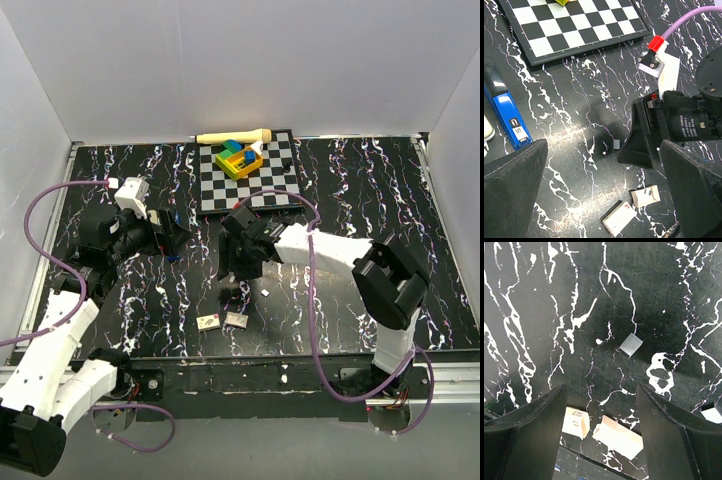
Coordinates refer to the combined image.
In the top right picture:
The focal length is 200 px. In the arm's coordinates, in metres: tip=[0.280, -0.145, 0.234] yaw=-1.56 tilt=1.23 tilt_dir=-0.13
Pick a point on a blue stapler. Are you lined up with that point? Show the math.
Blue stapler: pixel (505, 112)
Spot straight below the gripper: (557, 167)
Error right in the image ≈ -0.091 m
Error up in the image ≈ 0.073 m
Image right, in the arm's axes = (cos(yaw), sin(yaw)) = (cos(-1.56), sin(-1.56)) = (0.011, -1.000)
Image up, in the arm's axes = (-sin(yaw), cos(yaw)) = (1.000, 0.011)
Move = error right × image right + error up × image up = -0.091 × (0.011, -1.000) + 0.073 × (1.000, 0.011) = (0.072, 0.092) m
Target = tip + move = (0.280, -0.145) + (0.072, 0.092) = (0.352, -0.053) m
Length of the move = √(0.072² + 0.092²) = 0.117 m
Lined up (within 0.02 m)? 0.117 ≥ 0.02, so no
